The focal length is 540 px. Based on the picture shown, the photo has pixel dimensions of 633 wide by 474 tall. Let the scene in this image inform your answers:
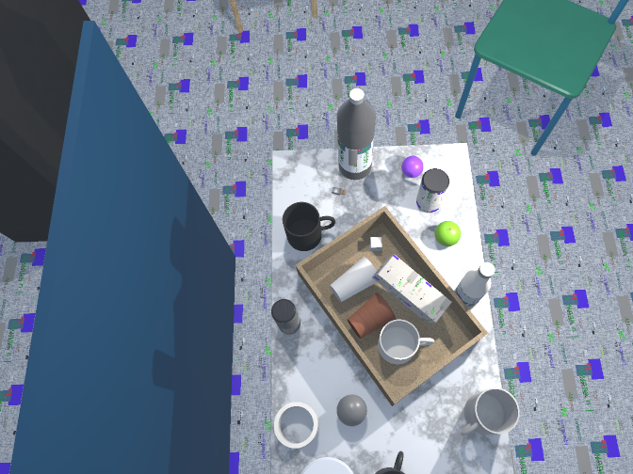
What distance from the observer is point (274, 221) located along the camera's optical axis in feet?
4.555

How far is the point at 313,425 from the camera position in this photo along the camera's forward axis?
1.207m

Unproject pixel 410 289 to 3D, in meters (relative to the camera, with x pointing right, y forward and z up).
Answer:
(0.203, 1.164, -0.113)

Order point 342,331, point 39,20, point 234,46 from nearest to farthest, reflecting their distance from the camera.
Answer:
1. point 342,331
2. point 39,20
3. point 234,46

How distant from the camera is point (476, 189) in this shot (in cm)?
234.6

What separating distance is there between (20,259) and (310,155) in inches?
60.88

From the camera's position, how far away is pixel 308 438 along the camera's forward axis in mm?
1152

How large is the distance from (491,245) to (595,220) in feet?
1.549

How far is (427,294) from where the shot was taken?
45.81 inches

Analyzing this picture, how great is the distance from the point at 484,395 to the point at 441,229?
1.299 feet

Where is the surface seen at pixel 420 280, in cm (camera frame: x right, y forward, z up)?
(22.6, 116.7, -9.5)

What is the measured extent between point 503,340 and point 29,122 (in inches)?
72.53

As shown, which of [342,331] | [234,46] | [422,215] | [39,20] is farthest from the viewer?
[234,46]

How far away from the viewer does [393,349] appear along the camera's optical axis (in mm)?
1249

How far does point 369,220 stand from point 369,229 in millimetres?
65

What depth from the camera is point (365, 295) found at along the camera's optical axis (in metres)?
1.302

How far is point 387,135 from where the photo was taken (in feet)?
8.088

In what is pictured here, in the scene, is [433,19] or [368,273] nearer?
[368,273]

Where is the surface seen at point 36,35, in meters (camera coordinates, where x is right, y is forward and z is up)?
(-0.908, 1.815, 0.657)

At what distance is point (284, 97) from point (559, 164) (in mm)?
1289

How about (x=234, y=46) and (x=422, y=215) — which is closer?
(x=422, y=215)

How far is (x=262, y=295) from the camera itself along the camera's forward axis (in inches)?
87.71

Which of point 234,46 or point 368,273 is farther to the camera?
point 234,46
